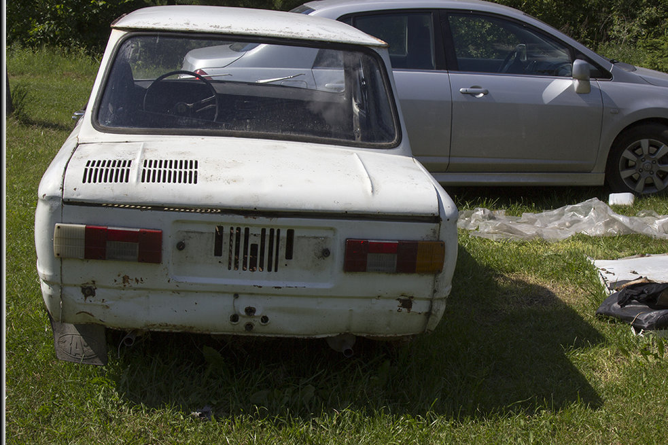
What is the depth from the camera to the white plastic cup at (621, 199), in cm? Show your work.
Edges: (608, 199), (634, 199)
Real size across the view ≈ 24.4 cm
Apparent size = 634 − 608 = 26 px
Focal length ≈ 710 px
Depth = focal length × real size / apparent size = 710 × 24.4 / 26 = 666.3 cm
